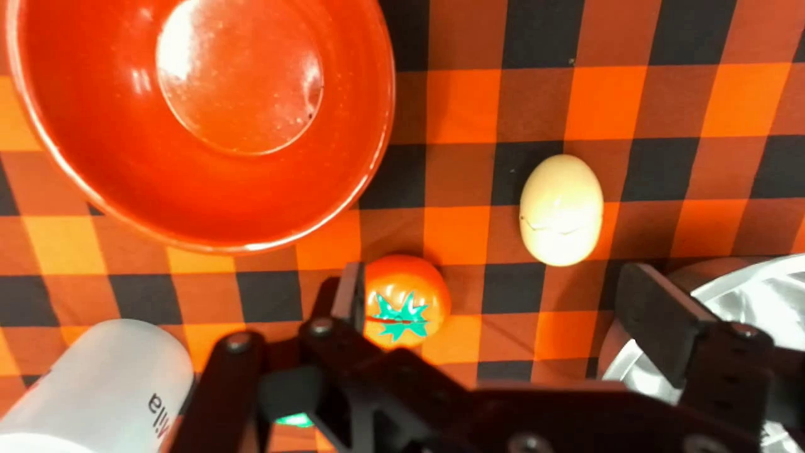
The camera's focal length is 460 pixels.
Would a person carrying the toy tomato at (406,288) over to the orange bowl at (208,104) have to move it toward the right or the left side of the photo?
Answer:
left
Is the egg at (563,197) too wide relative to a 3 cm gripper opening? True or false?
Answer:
True
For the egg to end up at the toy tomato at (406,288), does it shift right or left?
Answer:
left
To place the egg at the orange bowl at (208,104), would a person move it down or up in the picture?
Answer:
up
